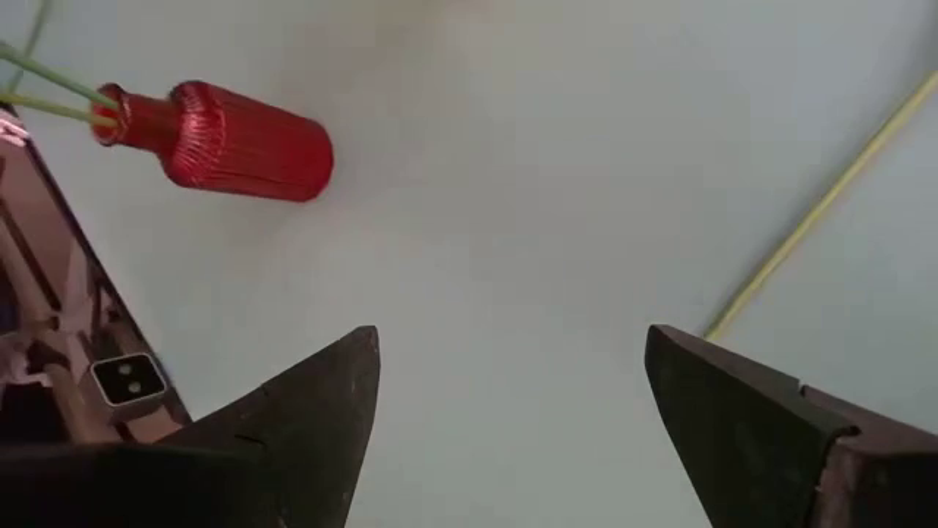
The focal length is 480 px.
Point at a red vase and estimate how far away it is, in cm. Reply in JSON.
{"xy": [232, 145], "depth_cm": 25.1}
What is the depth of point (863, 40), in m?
0.207
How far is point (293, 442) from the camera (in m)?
0.064
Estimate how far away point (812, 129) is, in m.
0.214
